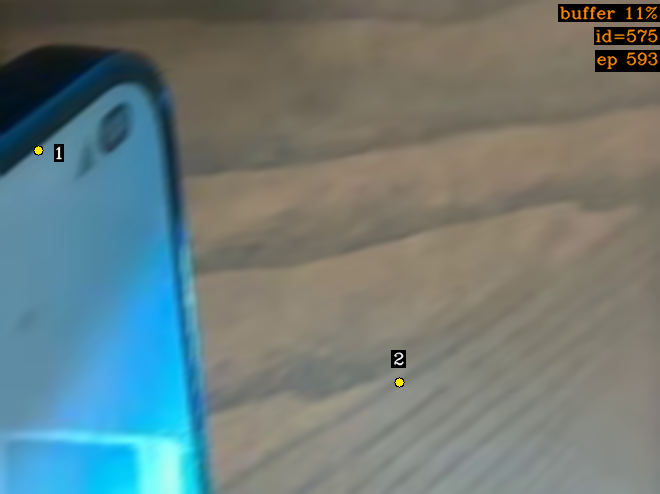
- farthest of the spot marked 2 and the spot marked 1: the spot marked 2
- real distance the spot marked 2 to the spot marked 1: 10 cm
